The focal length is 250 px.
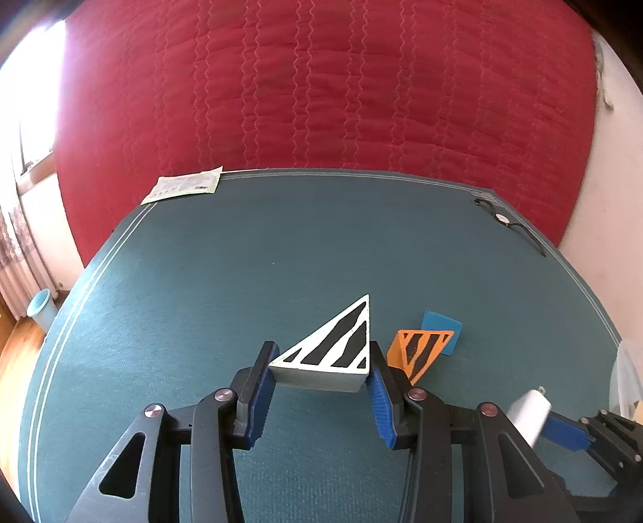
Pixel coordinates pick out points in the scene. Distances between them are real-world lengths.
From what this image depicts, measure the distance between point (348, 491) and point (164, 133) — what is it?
2.016ft

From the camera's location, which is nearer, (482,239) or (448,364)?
(448,364)

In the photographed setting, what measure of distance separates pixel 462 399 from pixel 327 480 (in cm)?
10.6

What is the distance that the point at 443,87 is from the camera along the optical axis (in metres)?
0.353

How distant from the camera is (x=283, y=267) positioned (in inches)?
9.21

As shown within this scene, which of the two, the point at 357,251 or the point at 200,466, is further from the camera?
the point at 357,251

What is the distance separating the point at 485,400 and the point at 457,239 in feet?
0.730

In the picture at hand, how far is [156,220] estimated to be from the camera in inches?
11.58

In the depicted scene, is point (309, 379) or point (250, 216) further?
point (250, 216)

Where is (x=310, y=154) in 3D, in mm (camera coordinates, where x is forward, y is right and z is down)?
(451, -27, -258)

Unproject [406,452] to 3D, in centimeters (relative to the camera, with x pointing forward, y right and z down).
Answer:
(11.9, 4.9, 10.1)

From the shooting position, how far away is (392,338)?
18.3cm

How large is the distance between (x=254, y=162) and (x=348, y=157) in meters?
0.191

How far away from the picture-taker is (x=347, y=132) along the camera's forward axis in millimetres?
429

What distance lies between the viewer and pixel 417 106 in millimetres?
390

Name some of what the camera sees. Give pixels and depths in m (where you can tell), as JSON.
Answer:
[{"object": "red quilted mattress", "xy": [322, 89], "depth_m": 0.368}, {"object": "printed paper leaflet", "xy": [185, 187], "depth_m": 0.365}, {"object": "light blue waste bin", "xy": [42, 309]}]

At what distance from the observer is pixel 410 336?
14.7cm

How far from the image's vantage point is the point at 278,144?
0.432 m
